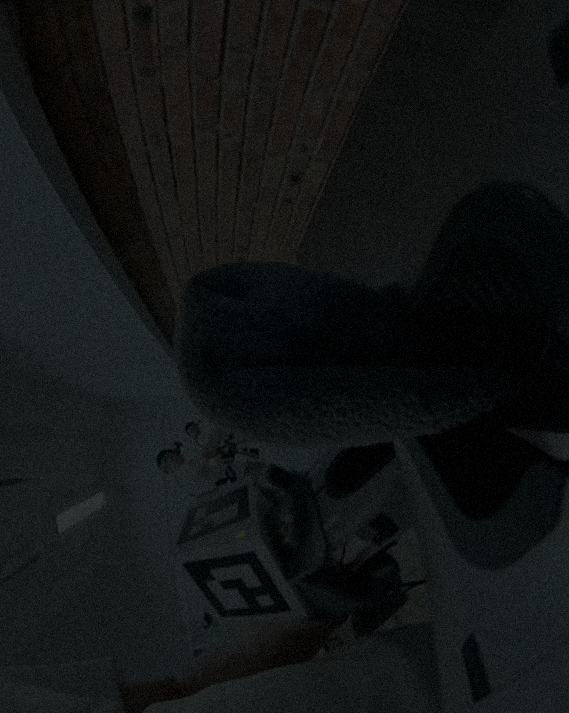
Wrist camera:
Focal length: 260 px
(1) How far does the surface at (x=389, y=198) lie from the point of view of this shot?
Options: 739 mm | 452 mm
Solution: 452 mm
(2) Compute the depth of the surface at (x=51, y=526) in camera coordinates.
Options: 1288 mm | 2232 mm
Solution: 2232 mm
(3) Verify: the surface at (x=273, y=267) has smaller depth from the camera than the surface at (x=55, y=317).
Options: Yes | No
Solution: Yes
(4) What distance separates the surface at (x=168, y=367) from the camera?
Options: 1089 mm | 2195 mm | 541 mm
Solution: 2195 mm
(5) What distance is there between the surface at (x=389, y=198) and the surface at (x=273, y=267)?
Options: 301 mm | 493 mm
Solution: 493 mm
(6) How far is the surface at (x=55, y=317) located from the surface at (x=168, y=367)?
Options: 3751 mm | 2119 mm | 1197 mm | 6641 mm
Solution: 1197 mm
